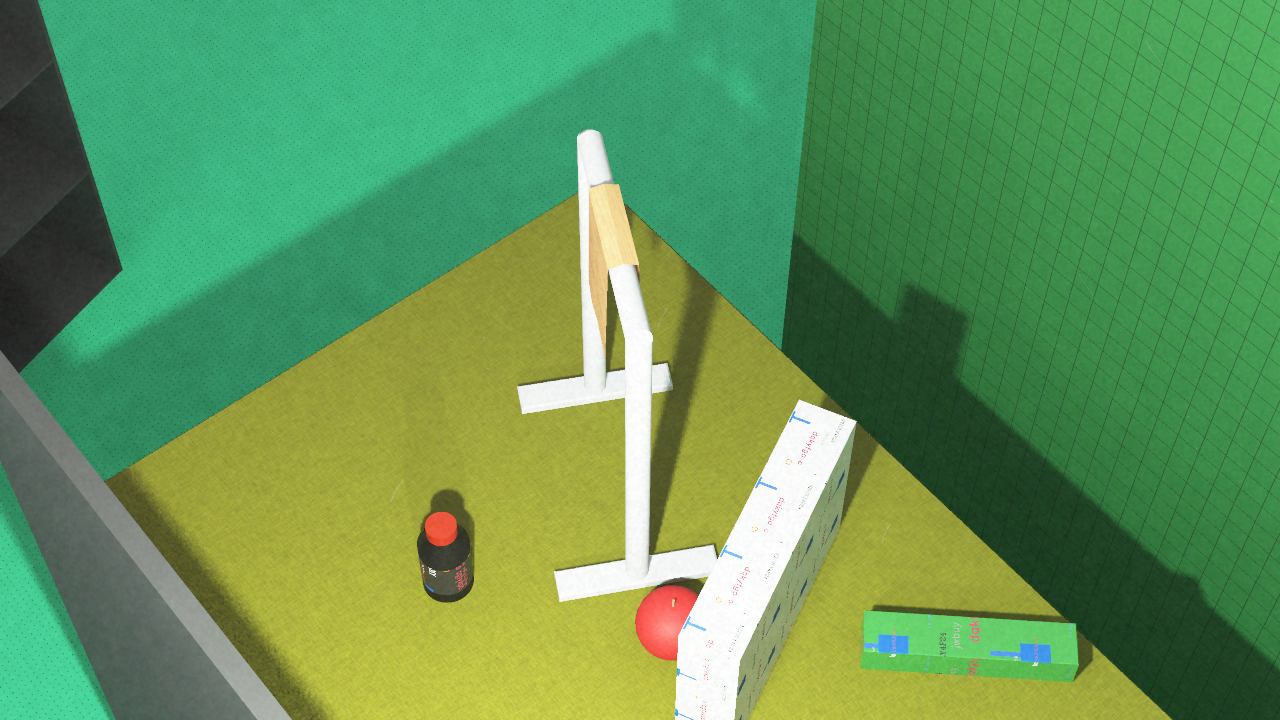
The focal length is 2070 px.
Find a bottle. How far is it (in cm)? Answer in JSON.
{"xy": [445, 558], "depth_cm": 195.7}
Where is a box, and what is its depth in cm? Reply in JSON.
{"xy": [969, 646], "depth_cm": 195.1}
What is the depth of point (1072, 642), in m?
1.954
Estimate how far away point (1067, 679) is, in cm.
196.6
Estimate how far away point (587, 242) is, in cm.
195.1
